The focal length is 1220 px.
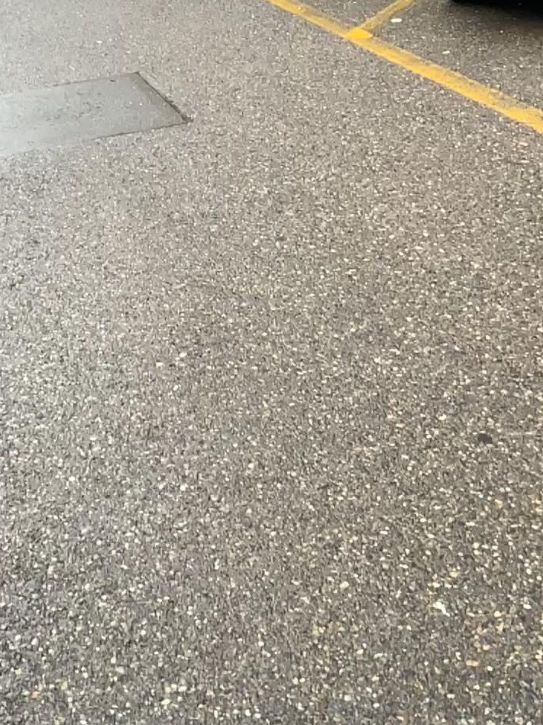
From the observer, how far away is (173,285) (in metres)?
3.68

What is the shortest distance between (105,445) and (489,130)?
2398mm

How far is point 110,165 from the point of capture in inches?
183

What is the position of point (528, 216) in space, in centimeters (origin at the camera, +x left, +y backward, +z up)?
(-82, -395, 47)

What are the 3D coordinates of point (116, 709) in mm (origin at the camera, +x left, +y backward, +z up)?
(270, -2163, -596)

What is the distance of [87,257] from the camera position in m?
3.91

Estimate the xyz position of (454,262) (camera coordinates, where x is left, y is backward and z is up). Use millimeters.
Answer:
(-545, -3699, 301)

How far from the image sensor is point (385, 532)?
2560 millimetres

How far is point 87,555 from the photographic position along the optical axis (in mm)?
2549

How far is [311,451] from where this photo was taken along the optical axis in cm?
284

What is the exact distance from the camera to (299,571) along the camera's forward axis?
246 cm

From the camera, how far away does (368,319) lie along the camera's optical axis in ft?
11.2

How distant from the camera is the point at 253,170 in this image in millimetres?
4484
